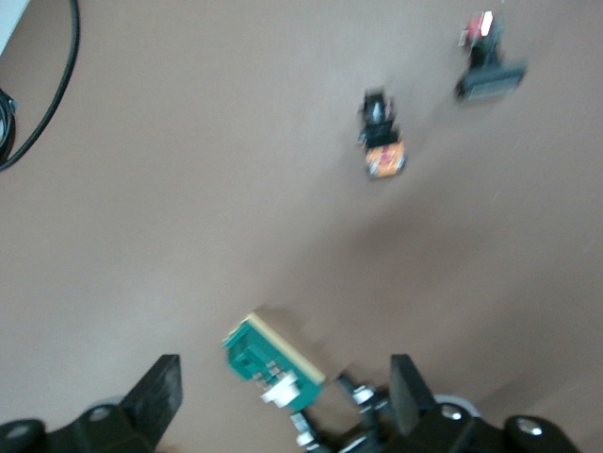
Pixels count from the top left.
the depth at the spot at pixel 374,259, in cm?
It's about 39 centimeters away.
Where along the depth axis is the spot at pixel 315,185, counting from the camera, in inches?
Close to 15 inches.
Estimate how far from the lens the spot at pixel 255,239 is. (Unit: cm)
Estimated at 41 centimeters.
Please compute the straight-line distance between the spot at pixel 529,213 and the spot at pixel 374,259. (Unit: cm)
16 centimeters or so.
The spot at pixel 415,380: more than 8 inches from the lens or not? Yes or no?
no
